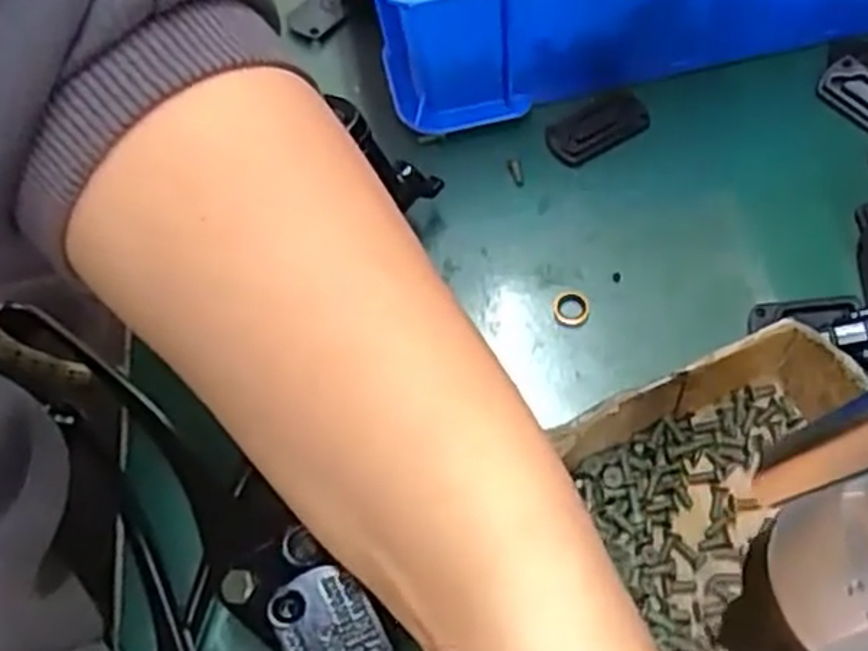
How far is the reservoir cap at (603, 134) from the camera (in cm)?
42.4
